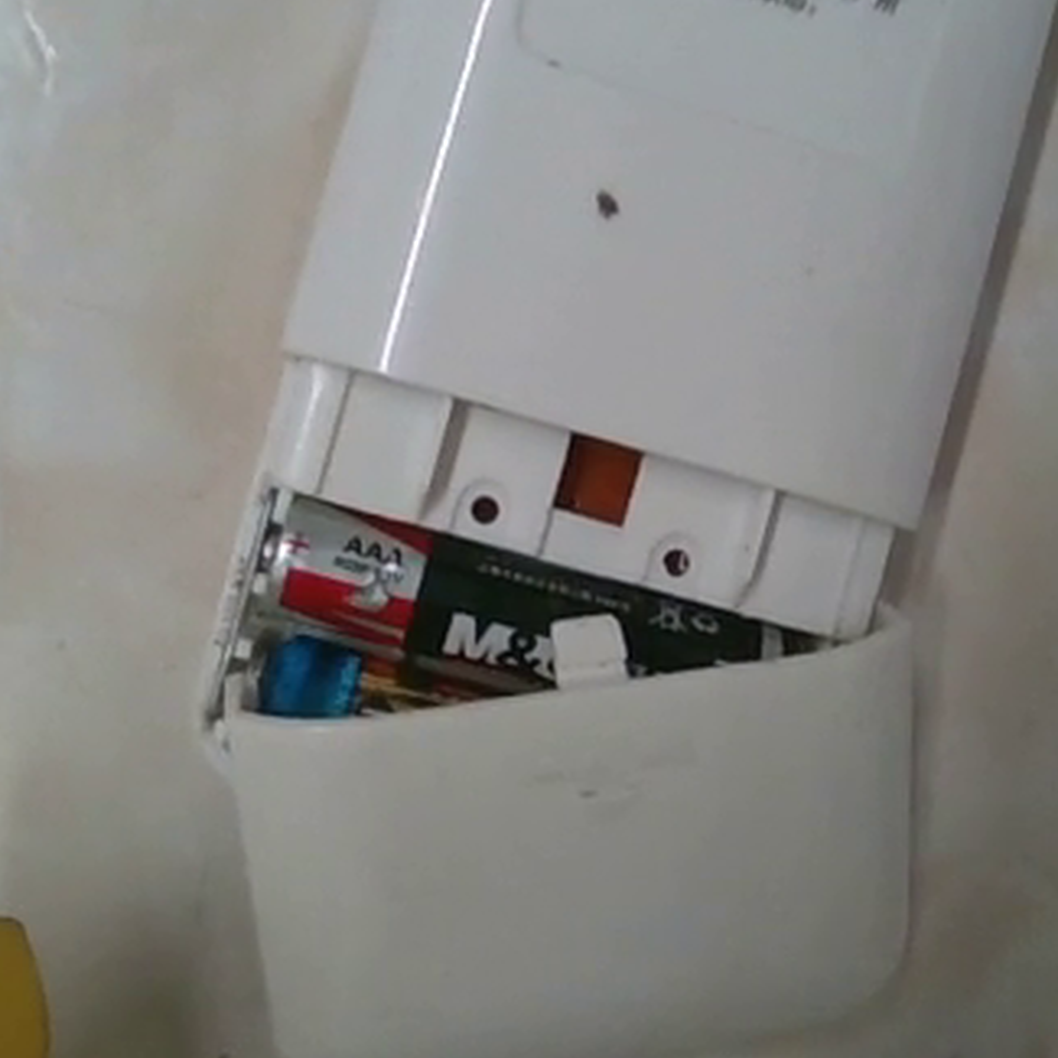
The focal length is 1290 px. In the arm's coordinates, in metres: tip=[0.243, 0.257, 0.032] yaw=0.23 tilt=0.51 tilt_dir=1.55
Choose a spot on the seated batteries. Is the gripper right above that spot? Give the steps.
Seated batteries: pixel (532, 594)
Going straight down, the gripper lands at: (585, 943)
Error right in the picture ≈ -0.005 m
Error up in the picture ≈ 0.029 m
Picture right, in the arm's axes = (cos(yaw), sin(yaw)) = (cos(0.23), sin(0.23)) = (0.974, 0.228)
Picture up, in the arm's axes = (-sin(yaw), cos(yaw)) = (-0.228, 0.974)
Move = error right * picture right + error up * picture up = -0.005 * (0.974, 0.228) + 0.029 * (-0.228, 0.974) = (-0.011, 0.027) m
Goal = tip + move = (0.243, 0.257) + (-0.011, 0.027) = (0.232, 0.284) m
Length of the move = sqrt((-0.011)^2 + 0.027^2) = 0.029 m
Lined up (within 0.02 m)? 0.029 >= 0.02, so no
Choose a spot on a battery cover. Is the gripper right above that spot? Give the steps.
Battery cover: pixel (581, 848)
Going straight down, the gripper lands at: (585, 943)
Error right in the picture ≈ 0.000 m
Error up in the picture ≈ 0.008 m
Picture right, in the arm's axes = (cos(yaw), sin(yaw)) = (cos(0.23), sin(0.23)) = (0.974, 0.228)
Picture up, in the arm's axes = (-sin(yaw), cos(yaw)) = (-0.228, 0.974)
Move = error right * picture right + error up * picture up = 0.000 * (0.974, 0.228) + 0.008 * (-0.228, 0.974) = (-0.002, 0.008) m
Goal = tip + move = (0.243, 0.257) + (-0.002, 0.008) = (0.241, 0.265) m
Length of the move = sqrt((-0.002)^2 + 0.008^2) = 0.008 m
Lined up (within 0.02 m)? 0.008 < 0.02, so yes
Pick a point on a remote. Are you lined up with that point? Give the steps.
Remote: pixel (691, 66)
Going straight down, the gripper lands at: (585, 943)
Error right in the picture ≈ 0.007 m
Error up in the picture ≈ 0.070 m
Picture right, in the arm's axes = (cos(yaw), sin(yaw)) = (cos(0.23), sin(0.23)) = (0.974, 0.228)
Picture up, in the arm's axes = (-sin(yaw), cos(yaw)) = (-0.228, 0.974)
Move = error right * picture right + error up * picture up = 0.007 * (0.974, 0.228) + 0.070 * (-0.228, 0.974) = (-0.009, 0.070) m
Goal = tip + move = (0.243, 0.257) + (-0.009, 0.070) = (0.234, 0.327) m
Length of the move = sqrt((-0.009)^2 + 0.070^2) = 0.071 m
Lined up (within 0.02 m)? 0.071 >= 0.02, so no
